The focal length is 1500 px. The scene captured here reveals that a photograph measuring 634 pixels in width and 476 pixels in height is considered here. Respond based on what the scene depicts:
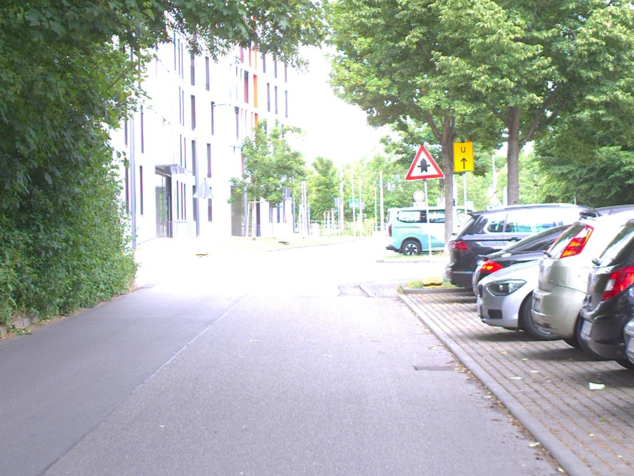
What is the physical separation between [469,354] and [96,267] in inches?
332

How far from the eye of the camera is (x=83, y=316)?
74.4 feet

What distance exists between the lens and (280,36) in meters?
20.6

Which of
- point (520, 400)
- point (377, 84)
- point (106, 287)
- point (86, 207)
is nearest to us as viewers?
point (520, 400)

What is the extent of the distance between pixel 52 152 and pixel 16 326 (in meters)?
2.72

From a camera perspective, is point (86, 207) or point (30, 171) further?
point (86, 207)

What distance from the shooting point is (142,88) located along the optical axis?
27610 millimetres

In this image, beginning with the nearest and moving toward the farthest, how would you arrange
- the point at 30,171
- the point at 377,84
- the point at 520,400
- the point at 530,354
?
the point at 520,400 → the point at 530,354 → the point at 30,171 → the point at 377,84

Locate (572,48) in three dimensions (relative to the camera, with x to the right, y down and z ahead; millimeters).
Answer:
(5060, -3721, 29669)

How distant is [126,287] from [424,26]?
9037mm

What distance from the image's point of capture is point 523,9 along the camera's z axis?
94.8ft

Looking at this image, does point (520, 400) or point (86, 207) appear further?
point (86, 207)

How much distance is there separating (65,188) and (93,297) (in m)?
1.72

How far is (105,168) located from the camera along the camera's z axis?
2289 cm

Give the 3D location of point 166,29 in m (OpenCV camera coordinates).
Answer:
(-1.89, -2.59, 18.79)

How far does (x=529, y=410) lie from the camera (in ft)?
38.2

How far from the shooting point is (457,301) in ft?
85.9

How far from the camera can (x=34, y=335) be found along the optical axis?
19375 millimetres

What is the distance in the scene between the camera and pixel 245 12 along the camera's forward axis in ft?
59.3

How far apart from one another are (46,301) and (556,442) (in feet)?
42.0

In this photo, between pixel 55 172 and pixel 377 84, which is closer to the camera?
pixel 55 172

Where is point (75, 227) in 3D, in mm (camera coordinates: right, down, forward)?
(-3650, -153, 22592)

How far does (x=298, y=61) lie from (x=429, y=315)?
5.06 m
